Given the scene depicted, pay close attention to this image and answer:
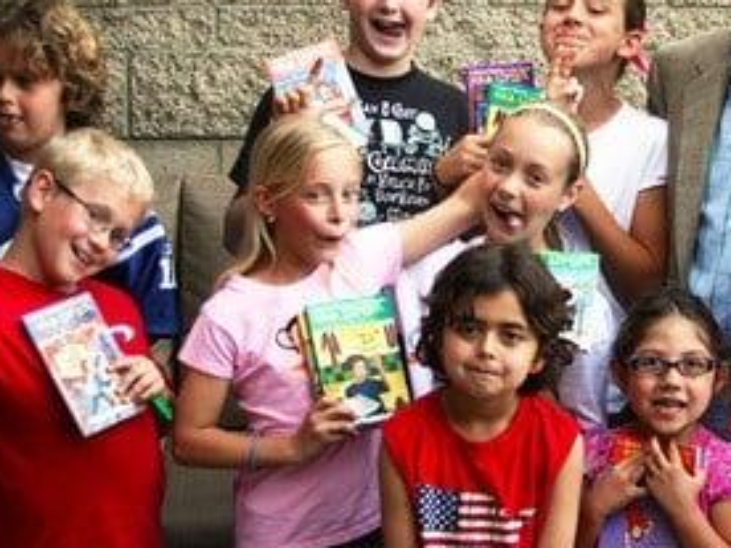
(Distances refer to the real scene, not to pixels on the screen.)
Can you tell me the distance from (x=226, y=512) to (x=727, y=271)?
1.54m

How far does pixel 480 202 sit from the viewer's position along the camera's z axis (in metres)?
3.79

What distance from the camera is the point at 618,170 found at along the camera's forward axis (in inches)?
156

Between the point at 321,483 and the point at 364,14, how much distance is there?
3.51 ft

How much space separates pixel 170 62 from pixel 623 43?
6.89 ft

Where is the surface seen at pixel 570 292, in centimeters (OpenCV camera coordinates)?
(39, 4, 357)

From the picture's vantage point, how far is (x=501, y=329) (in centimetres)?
338

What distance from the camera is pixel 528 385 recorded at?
11.6 ft

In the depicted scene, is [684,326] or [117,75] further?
[117,75]

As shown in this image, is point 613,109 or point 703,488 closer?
point 703,488

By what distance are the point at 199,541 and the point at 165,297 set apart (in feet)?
3.20

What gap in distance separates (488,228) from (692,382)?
1.80 feet

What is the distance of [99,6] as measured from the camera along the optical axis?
5826 millimetres

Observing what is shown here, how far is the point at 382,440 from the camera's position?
3.52 metres

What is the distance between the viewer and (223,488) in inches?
192

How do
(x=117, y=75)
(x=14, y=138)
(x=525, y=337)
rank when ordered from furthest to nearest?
1. (x=117, y=75)
2. (x=14, y=138)
3. (x=525, y=337)

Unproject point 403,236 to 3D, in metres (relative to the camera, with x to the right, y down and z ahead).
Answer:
(0.08, -0.08, 3.82)

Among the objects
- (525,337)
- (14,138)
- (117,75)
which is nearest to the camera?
(525,337)

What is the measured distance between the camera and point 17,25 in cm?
401

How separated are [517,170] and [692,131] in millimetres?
441

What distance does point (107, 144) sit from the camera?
3623 mm

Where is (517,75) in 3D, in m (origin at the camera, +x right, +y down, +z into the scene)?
(0.33, -0.43, 3.98)
